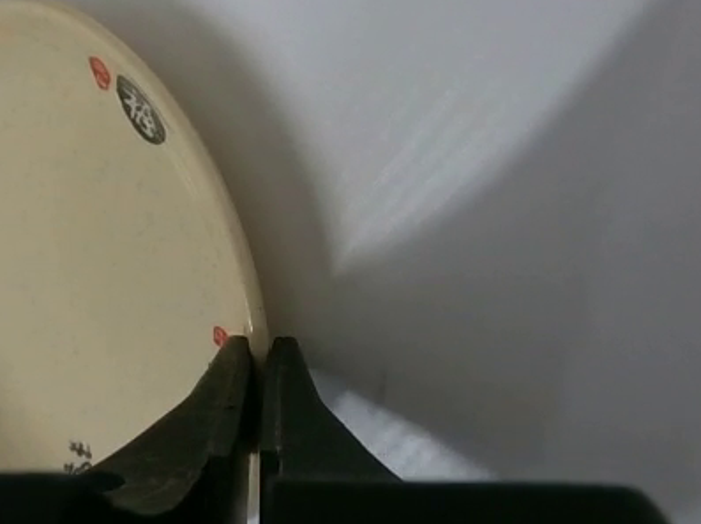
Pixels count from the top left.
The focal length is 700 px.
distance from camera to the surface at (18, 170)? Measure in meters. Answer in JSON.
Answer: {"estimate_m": 0.184}
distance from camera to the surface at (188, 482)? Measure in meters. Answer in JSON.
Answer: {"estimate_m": 0.071}
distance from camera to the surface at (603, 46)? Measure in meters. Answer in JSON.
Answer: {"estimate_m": 0.107}
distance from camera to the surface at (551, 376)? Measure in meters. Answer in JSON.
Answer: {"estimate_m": 0.123}
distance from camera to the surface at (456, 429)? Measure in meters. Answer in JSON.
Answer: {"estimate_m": 0.136}
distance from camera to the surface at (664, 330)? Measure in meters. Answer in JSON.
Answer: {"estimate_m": 0.112}
